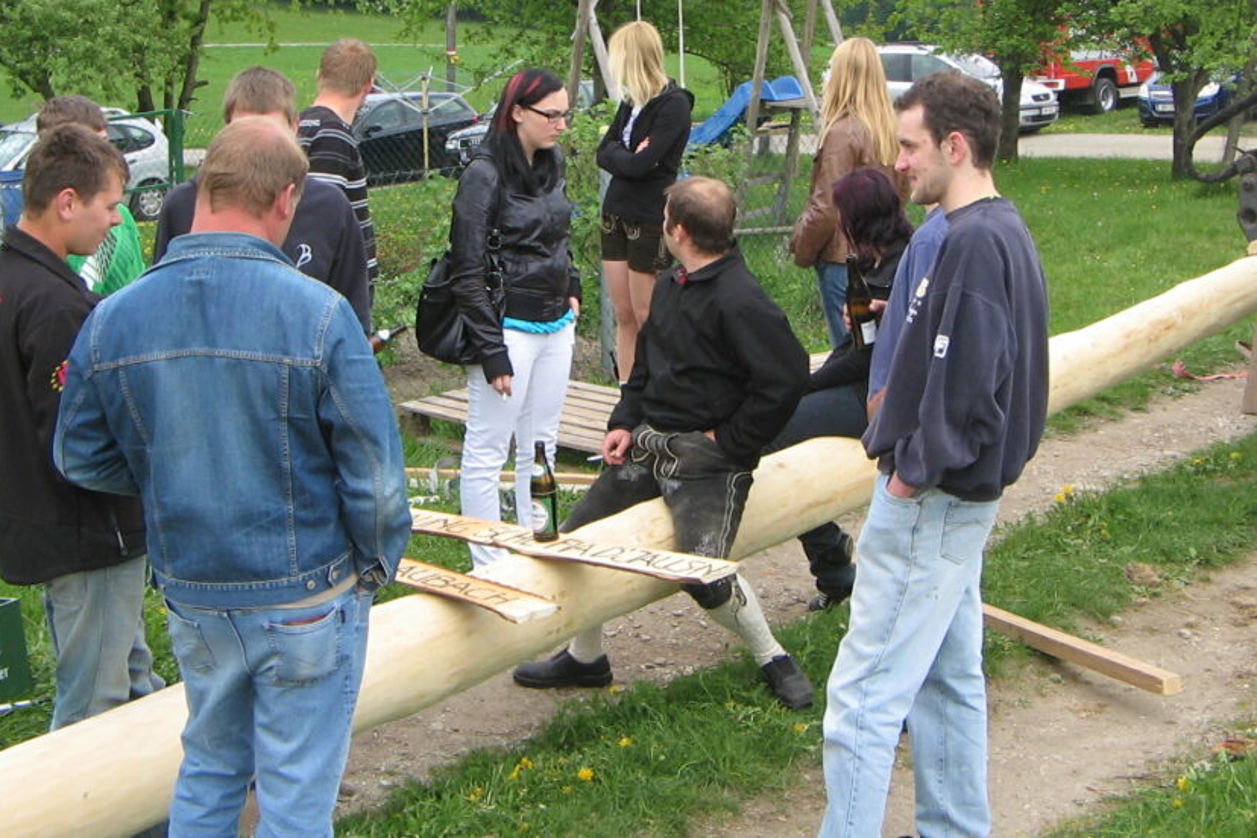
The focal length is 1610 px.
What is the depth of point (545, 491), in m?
4.56
